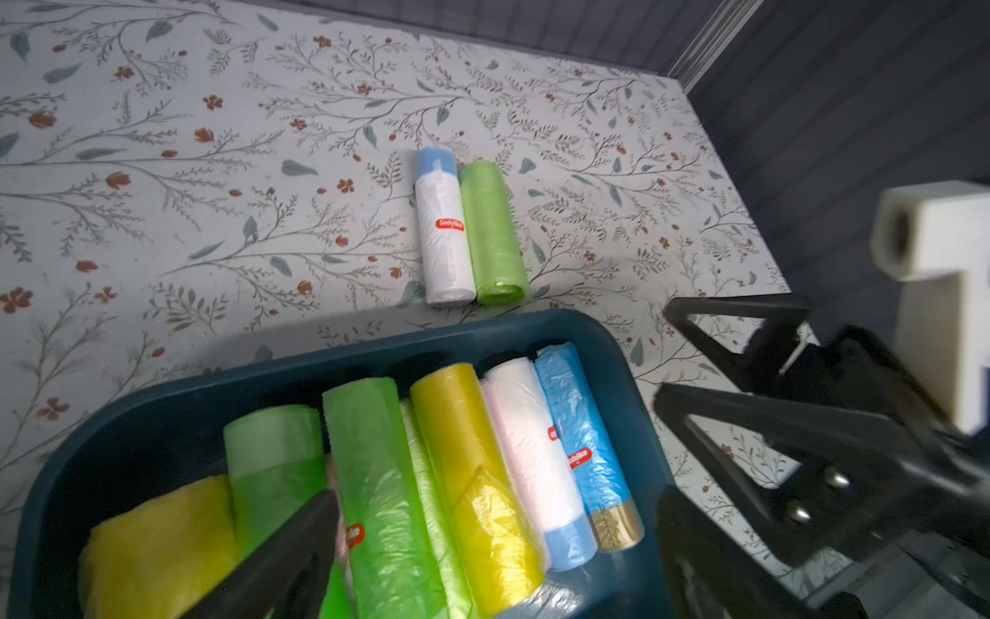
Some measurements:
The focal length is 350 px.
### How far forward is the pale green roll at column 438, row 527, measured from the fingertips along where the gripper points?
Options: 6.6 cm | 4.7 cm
6.6 cm

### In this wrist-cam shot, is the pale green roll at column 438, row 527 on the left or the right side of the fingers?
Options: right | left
left

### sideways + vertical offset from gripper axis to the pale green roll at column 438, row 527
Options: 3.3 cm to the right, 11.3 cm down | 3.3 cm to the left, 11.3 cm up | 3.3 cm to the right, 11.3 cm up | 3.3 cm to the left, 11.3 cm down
3.3 cm to the left, 11.3 cm down

